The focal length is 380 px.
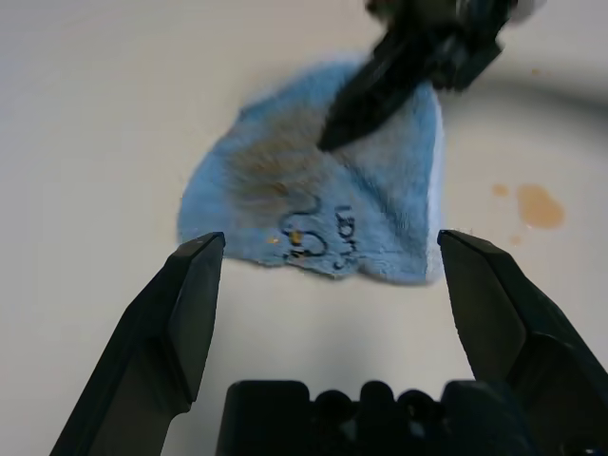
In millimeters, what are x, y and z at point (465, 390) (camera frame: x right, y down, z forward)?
(27, 27, 63)

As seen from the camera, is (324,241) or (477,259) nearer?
(477,259)

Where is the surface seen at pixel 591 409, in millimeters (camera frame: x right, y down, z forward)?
(53, 33, 69)

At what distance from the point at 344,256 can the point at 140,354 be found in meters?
0.179

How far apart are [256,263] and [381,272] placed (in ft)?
0.266

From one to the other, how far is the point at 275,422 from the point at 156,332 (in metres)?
0.031

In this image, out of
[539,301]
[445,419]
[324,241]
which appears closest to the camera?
[445,419]

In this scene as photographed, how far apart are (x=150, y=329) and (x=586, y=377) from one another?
85 millimetres

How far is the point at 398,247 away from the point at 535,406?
16.1cm

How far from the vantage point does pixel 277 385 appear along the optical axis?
2.52 inches

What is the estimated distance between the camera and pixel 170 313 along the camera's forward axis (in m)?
0.080

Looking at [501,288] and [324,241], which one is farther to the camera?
[324,241]

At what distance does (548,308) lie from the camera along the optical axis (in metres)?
0.084

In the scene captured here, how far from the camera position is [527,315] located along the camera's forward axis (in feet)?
0.272

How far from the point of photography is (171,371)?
8.1cm

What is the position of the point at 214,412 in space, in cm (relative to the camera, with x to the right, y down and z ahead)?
(-4.7, 9.5, 19.5)

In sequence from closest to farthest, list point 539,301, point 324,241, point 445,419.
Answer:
point 445,419
point 539,301
point 324,241

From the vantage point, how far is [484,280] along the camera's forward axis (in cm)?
10.0

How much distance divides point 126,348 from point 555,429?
87 millimetres

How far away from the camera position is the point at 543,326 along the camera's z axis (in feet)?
0.264

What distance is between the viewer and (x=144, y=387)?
7.4 cm

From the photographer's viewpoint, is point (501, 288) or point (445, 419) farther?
point (501, 288)

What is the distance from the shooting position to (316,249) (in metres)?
0.243
